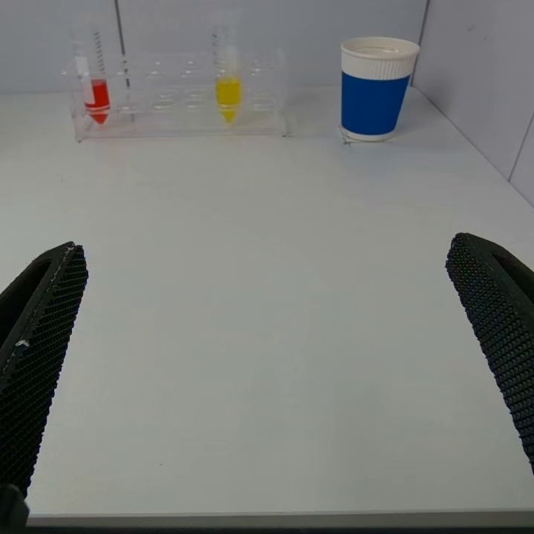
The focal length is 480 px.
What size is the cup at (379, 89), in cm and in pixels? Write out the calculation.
Real span ≈ 11.0 cm
Endpoints: (379, 140), (380, 37)
Apparent span = √((380 - 379)² + (140 - 37)²) = 103 px
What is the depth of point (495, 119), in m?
0.472
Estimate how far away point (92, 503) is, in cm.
21.9
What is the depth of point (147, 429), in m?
0.250
